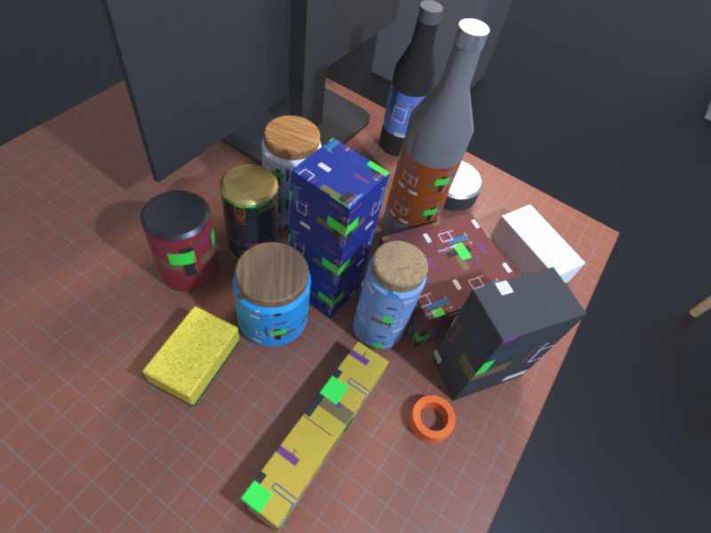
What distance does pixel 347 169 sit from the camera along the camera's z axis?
1.532ft

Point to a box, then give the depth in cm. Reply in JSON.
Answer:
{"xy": [314, 437], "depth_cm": 48.9}

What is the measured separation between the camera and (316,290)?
58.1 centimetres

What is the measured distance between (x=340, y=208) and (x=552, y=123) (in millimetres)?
1899

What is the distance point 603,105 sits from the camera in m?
2.18

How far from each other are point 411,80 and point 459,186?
0.547ft

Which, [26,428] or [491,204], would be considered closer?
[26,428]

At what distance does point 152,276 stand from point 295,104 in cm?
33.0

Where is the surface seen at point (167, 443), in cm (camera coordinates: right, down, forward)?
(-19.4, 18.3, 50.2)

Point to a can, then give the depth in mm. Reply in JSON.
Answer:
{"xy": [181, 239], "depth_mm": 521}

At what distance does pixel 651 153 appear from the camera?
2024 mm

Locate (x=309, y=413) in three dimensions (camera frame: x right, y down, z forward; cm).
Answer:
(-4.7, 15.2, 50.2)

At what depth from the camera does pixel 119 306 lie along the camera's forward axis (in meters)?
0.58

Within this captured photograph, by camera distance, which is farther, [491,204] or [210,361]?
[491,204]

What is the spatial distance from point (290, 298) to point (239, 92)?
0.985ft

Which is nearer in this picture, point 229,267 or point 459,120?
point 459,120

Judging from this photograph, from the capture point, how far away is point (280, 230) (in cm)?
68.0

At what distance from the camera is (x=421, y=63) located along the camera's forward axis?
2.202 feet

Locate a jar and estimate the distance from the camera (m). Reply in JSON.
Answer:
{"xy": [272, 293], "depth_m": 0.500}

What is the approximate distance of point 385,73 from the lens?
2.06 m
